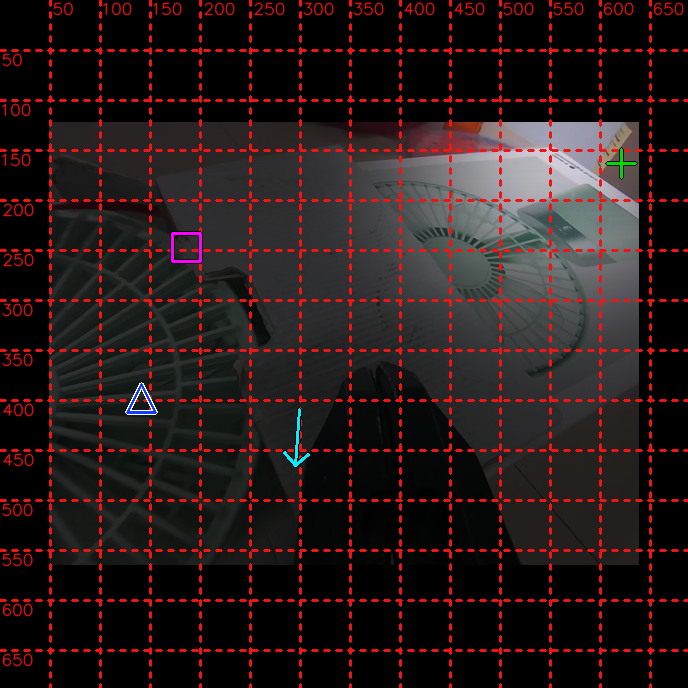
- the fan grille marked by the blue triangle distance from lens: 10.0 cm.
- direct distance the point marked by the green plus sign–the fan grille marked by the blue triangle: 44.0 cm.
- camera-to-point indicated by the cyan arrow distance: 8.7 cm.
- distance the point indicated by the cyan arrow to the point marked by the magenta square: 7.7 cm.
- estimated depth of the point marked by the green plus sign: 34.1 cm.
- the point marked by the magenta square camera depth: 11.6 cm.
